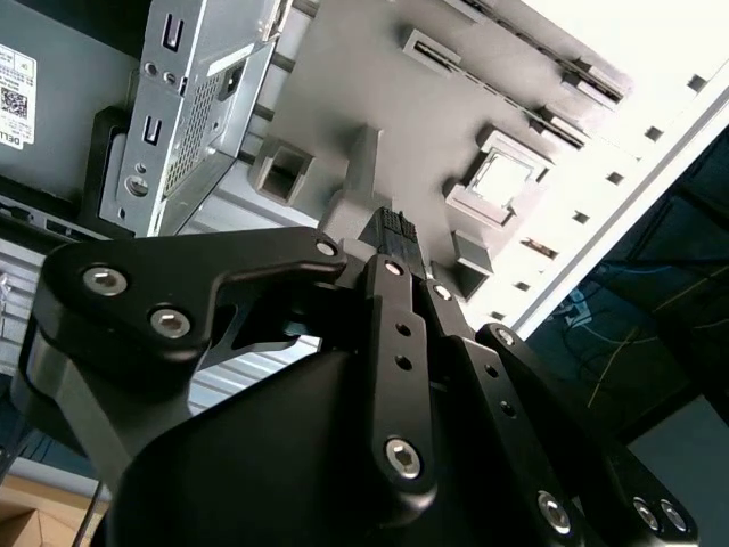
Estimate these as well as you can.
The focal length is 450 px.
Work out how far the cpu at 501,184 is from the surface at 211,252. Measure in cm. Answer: 29.3 cm
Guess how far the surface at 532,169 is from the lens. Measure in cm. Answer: 33.8 cm
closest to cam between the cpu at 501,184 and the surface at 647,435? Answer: the cpu at 501,184
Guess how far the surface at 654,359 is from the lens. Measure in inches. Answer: 60.2 in
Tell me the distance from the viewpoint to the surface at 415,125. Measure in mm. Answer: 335 mm
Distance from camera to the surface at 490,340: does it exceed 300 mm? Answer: no
